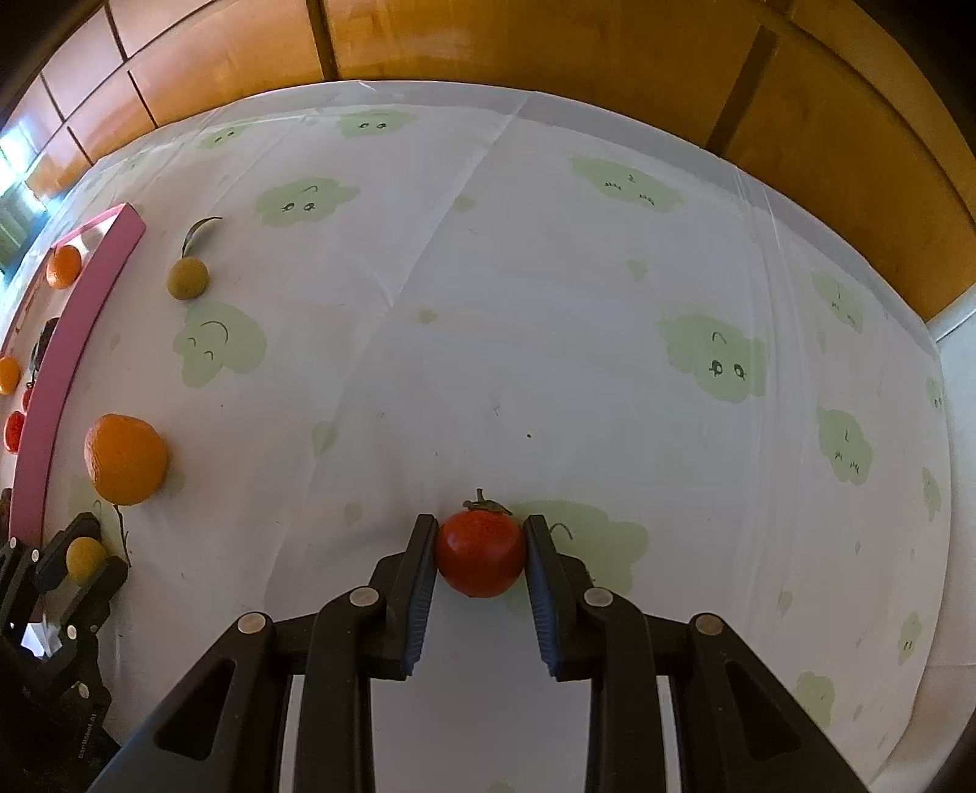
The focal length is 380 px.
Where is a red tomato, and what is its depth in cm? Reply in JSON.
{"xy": [479, 552], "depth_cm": 10.5}
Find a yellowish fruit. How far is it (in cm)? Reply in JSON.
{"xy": [188, 279], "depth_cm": 14.0}
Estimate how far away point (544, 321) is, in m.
0.15
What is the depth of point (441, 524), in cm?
11.6
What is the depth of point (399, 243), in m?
0.16
